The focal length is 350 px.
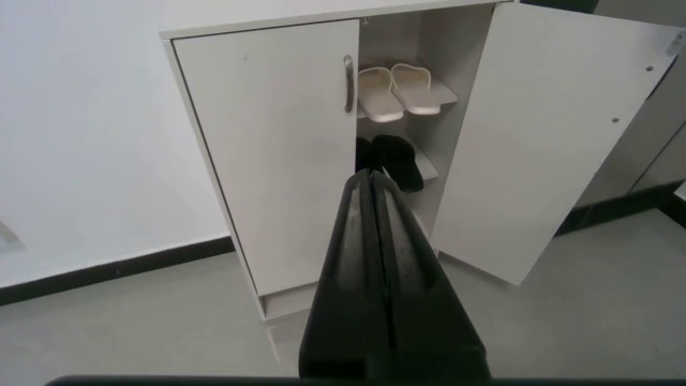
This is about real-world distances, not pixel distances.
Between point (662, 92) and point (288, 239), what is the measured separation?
0.959 m

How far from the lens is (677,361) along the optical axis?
0.946m

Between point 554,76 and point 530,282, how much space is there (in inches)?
28.82

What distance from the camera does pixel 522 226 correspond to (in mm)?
768

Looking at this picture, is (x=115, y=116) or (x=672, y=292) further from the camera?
(x=672, y=292)

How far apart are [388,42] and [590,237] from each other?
990 mm

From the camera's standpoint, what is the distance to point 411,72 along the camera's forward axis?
71.9cm

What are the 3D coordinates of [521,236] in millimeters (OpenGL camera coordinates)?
(406, -90, -786)

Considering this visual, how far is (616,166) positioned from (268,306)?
42.93 inches

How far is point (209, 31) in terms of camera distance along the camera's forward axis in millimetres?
421

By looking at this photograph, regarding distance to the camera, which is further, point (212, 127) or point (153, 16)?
point (153, 16)

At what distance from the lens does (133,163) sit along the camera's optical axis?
2.705 feet

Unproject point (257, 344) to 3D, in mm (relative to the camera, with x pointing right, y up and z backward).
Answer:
(-221, -396, -936)

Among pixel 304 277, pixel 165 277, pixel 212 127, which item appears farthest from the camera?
pixel 165 277

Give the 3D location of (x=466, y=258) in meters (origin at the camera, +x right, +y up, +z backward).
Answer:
(0.333, -0.165, -0.925)

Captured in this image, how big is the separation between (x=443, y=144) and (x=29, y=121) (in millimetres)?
870

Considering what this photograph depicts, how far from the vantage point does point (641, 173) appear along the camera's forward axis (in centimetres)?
113.1

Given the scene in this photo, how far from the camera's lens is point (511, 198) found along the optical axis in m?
0.739

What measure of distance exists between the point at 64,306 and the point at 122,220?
0.334 m

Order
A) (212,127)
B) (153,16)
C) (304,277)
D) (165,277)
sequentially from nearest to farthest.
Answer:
(212,127), (153,16), (304,277), (165,277)

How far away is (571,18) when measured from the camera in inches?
19.80

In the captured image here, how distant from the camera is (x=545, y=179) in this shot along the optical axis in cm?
67.6

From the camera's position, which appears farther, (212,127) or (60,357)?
(60,357)
